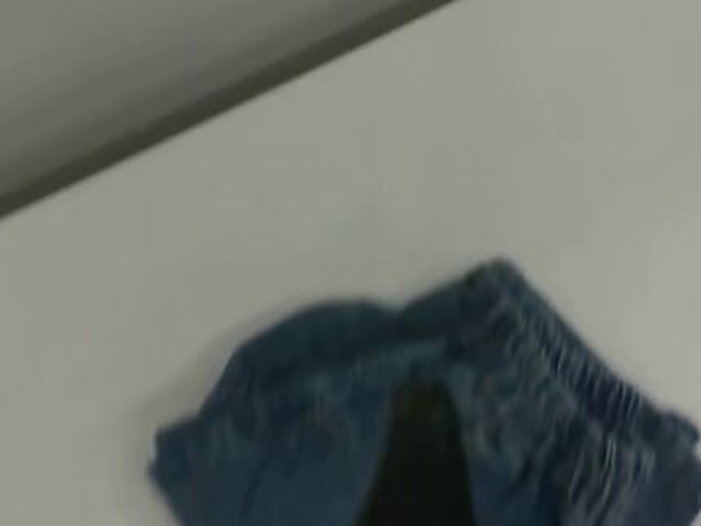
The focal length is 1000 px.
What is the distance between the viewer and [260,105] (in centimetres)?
68.9

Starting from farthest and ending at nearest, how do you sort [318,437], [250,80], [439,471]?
[250,80]
[318,437]
[439,471]

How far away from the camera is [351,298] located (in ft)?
2.106

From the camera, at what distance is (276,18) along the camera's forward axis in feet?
2.395

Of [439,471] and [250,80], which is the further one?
[250,80]

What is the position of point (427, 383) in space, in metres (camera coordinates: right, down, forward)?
(0.044, 0.069, 0.574)

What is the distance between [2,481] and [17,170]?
23.8 cm

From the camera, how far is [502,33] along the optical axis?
0.727 metres

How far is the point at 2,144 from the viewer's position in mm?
677

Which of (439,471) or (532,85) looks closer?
(439,471)

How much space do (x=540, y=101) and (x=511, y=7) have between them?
0.265 ft

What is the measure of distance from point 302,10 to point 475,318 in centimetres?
28.1

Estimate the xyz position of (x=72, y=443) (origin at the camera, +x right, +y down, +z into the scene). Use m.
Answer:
(-0.166, 0.108, 0.595)

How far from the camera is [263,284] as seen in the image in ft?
2.105

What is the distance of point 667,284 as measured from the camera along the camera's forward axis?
66.8 cm

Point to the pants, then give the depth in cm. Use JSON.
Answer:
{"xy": [317, 463], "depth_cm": 55.8}

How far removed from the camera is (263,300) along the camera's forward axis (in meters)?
0.637

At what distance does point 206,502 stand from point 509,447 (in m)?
0.173
